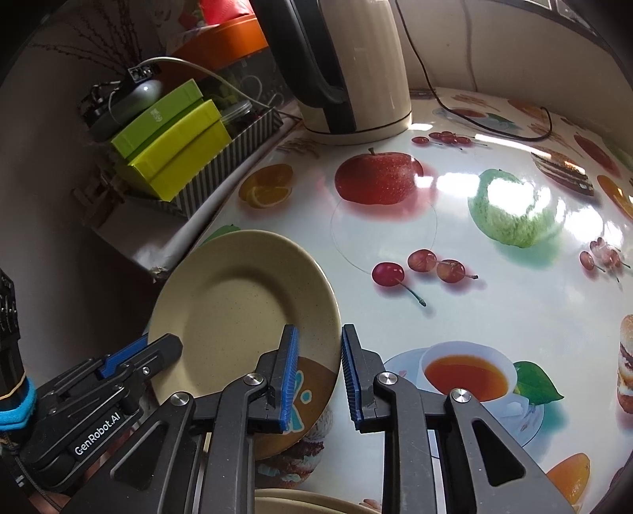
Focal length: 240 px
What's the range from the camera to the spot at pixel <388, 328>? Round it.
Around 13cm.
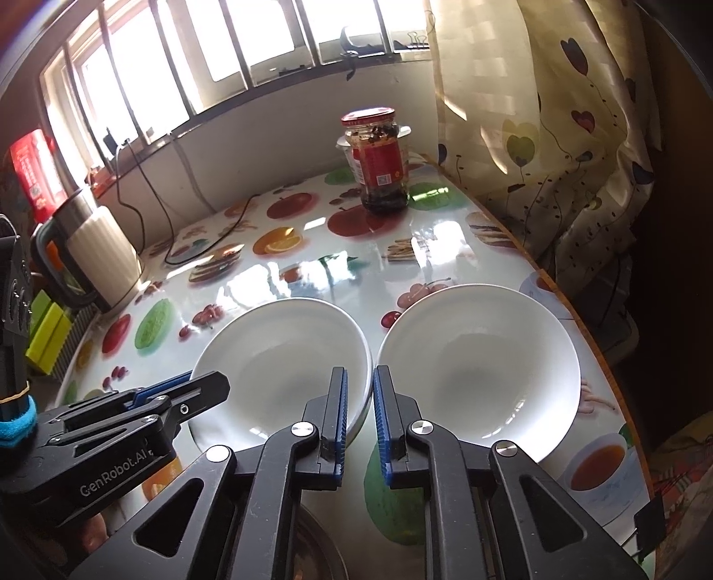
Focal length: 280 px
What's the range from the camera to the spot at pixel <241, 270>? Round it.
Around 34cm.
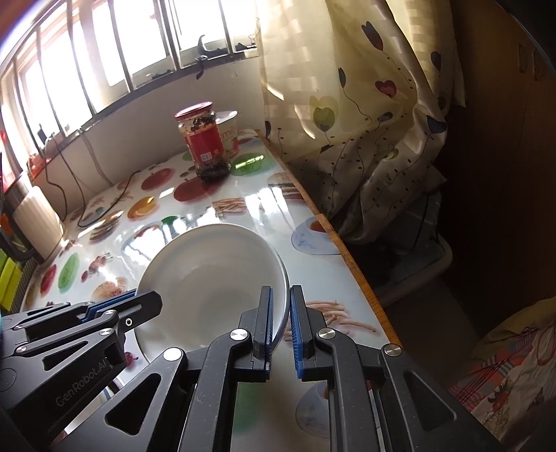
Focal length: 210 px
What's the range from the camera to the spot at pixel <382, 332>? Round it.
Around 15cm.
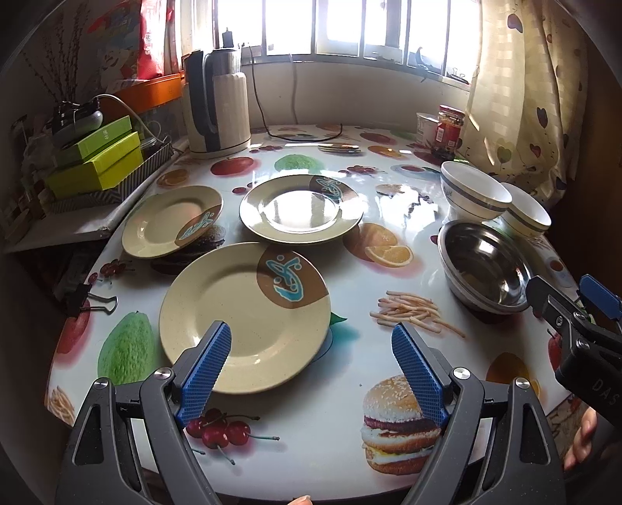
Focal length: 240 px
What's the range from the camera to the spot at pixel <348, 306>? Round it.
Around 20cm.
